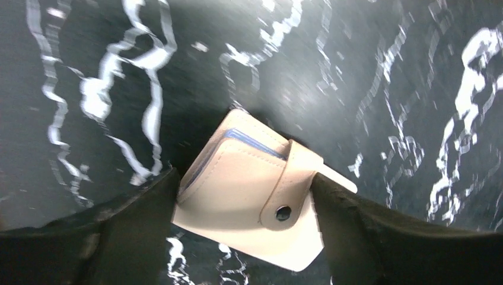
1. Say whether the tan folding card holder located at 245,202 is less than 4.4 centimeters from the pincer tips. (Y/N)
Y
